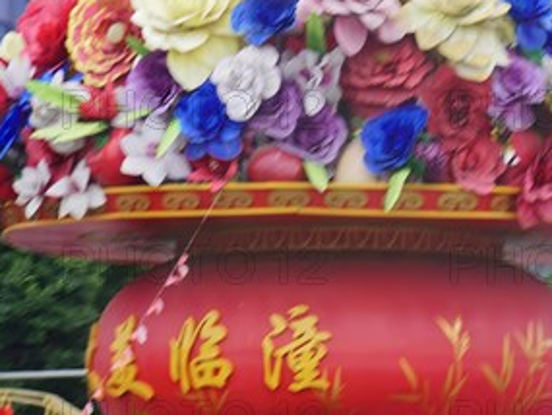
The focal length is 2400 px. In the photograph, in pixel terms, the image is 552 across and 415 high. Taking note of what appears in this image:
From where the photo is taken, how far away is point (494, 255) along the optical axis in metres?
12.2

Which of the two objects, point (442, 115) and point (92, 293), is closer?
point (442, 115)

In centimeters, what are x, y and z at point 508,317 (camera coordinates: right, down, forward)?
(114, 54, 1177)

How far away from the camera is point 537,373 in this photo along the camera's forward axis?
11781 mm

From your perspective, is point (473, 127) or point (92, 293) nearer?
point (473, 127)

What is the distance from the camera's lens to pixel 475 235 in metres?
11.8

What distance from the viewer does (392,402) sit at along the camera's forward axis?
449 inches

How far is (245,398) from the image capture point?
1149 centimetres

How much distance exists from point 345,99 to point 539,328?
1.55m

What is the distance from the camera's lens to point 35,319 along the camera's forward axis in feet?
103

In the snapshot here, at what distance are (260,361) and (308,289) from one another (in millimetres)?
438

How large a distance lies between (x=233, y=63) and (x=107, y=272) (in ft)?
71.1

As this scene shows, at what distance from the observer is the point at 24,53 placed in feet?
40.1

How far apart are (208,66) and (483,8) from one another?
4.34 feet

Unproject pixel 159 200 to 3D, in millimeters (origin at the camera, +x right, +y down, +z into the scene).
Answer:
(-549, -32, 11317)

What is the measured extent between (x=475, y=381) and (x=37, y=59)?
2751mm

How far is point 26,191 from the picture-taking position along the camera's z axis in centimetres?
1177

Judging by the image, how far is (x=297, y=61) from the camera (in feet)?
36.9

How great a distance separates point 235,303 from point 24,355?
21131mm

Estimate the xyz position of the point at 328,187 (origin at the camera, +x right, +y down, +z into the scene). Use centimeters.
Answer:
(24, -9, 1108)
